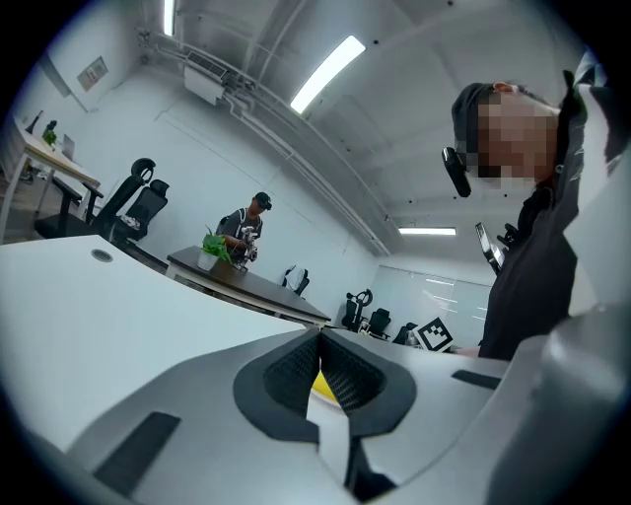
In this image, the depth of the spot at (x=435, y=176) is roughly 231.3 centimetres.
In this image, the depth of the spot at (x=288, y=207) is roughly 297.9 centimetres.
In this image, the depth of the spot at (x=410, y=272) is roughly 370.0 centimetres.
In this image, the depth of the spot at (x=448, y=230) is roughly 227.2 centimetres.
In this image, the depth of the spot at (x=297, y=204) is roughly 308.7 centimetres.
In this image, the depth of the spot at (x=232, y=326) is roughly 37.4 centimetres.
